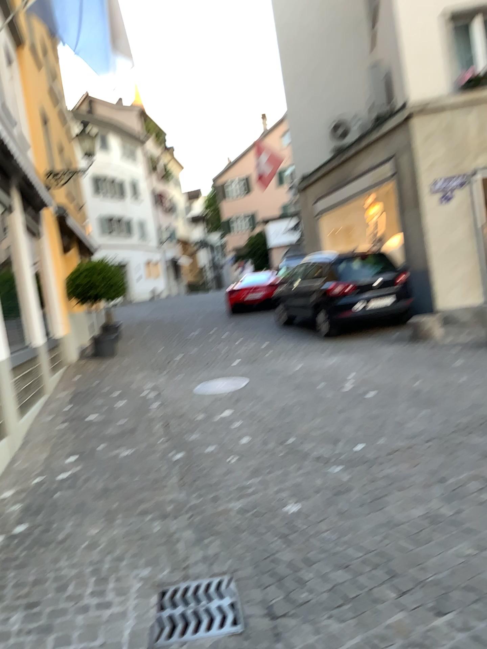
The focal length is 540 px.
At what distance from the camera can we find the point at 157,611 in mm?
2484

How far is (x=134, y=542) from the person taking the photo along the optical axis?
3156mm

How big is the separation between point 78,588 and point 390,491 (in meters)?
1.91

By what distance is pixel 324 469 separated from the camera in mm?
3936

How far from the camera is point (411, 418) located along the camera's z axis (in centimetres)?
485

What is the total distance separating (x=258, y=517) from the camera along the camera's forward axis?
328cm

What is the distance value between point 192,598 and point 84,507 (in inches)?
57.5

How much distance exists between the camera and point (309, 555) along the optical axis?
275 cm

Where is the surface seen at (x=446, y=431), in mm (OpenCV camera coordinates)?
(1669, 929, 4406)

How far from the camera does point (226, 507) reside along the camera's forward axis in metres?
3.49

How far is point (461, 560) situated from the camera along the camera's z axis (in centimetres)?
255

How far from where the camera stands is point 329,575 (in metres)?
2.54

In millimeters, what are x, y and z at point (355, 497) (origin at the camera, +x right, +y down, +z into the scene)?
(710, 1130, 3391)

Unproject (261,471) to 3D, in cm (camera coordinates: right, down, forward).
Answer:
(14, 116, 404)
